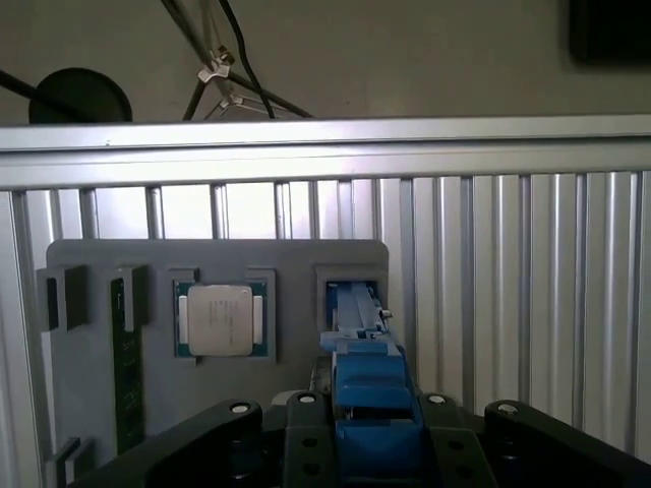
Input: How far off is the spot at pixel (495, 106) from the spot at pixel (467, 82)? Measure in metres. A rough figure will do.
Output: 0.10 m or so.
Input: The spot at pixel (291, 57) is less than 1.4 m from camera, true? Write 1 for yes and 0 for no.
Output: 1
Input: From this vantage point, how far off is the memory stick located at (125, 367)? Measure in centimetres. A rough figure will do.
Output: The depth is 23 cm.
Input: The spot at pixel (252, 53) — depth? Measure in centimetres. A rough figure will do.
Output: 102 cm.
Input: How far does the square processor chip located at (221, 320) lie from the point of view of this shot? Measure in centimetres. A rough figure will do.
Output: It's 23 cm away.
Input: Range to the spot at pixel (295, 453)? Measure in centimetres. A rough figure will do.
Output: 8 cm or so.
